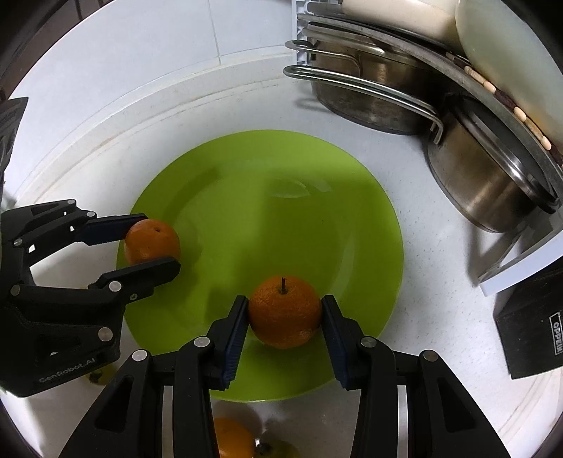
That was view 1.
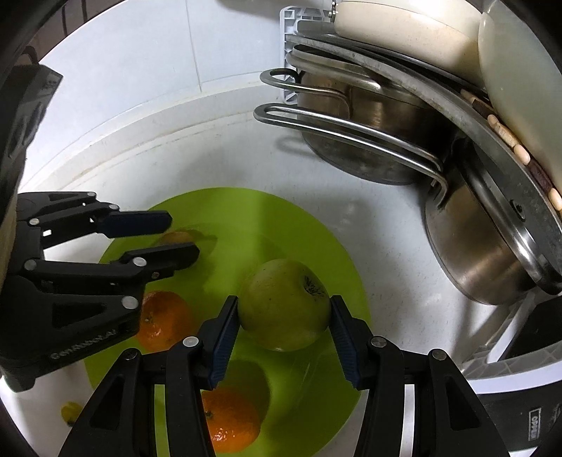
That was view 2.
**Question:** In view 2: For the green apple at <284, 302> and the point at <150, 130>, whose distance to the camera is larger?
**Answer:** The point at <150, 130> lies farther out.

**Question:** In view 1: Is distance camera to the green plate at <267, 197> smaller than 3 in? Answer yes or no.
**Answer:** No

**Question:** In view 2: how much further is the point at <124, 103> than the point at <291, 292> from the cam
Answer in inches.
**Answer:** It's 4.4 in deeper.

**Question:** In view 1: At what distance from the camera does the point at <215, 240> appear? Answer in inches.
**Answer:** 6.3 in, roughly.

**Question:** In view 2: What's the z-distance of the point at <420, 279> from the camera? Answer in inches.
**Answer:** Its depth is about 6.1 in.

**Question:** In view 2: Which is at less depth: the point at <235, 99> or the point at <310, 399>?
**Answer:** The point at <310, 399> is the nearer one.

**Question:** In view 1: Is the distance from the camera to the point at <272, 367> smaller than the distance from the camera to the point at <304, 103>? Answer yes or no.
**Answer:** Yes

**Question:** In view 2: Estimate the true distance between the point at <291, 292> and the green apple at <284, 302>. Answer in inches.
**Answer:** 0.2 in or so.

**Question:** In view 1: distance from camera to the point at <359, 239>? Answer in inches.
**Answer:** Somewhere near 5.8 in.

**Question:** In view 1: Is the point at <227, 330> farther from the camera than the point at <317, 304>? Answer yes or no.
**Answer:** No

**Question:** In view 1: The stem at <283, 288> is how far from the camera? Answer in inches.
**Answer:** 4.1 in.

